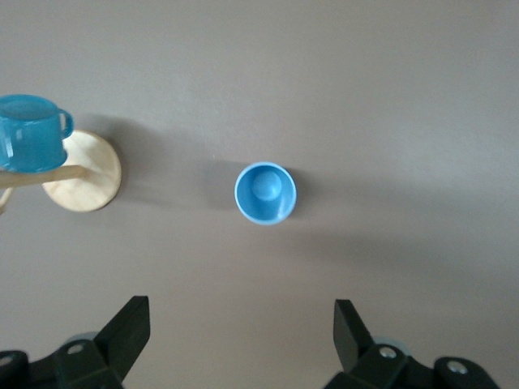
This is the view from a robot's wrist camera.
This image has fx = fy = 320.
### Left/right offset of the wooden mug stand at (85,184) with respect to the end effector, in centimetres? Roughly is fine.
left by 27 cm

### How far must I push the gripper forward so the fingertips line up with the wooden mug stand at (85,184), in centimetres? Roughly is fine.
~34 cm

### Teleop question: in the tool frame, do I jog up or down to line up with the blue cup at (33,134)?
up

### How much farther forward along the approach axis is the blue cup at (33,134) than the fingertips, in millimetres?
~198 mm

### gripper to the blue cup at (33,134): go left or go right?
left

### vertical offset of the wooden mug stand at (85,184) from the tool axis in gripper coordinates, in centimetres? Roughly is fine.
up by 5 cm

